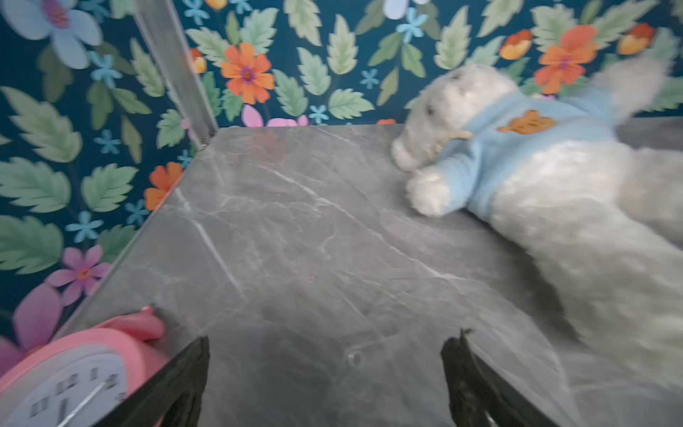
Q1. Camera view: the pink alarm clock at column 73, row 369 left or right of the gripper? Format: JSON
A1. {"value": "left"}

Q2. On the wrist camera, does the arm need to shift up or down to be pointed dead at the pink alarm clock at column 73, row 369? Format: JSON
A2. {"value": "down"}

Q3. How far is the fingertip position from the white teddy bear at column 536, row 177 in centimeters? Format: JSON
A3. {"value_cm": 20.3}

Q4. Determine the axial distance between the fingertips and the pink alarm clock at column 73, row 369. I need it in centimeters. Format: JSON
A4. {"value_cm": 2.9}

